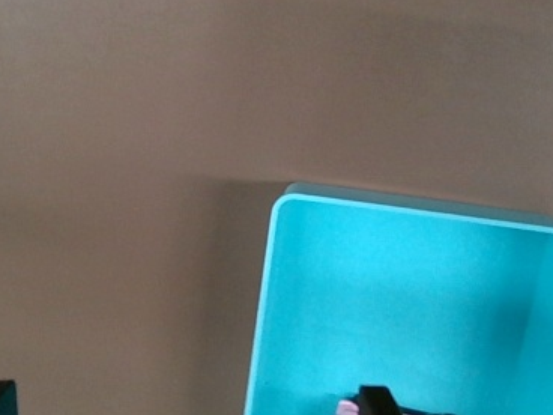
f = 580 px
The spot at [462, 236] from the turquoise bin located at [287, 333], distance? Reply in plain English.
It comes to 170 mm.
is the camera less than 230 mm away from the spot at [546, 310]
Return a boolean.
False
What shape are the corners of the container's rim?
The visible corner of the rim is rounded.
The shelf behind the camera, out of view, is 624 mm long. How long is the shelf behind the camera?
624 mm long
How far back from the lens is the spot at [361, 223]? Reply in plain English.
Maybe 501 mm.
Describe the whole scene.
A bright turquoise bin sits on a plain brownish surface, running off the right and bottom of the view. A soft shadow falls beside it. A black and pink item shows at the bottom edge, and a small dark shape is in the lower left corner.
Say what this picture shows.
The picture shows part of an open turquoise bin on a plain brown surface, with small dark shapes along the bottom edge.
